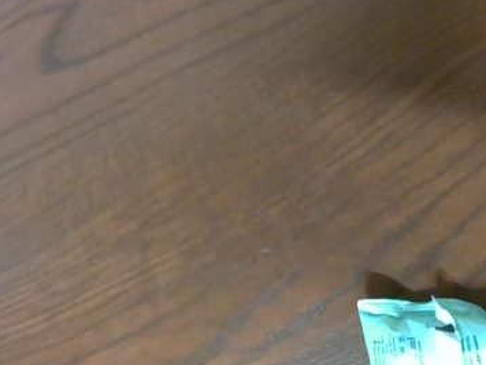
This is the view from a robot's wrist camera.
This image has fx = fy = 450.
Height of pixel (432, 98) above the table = 0.000 metres
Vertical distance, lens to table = 0.257 metres
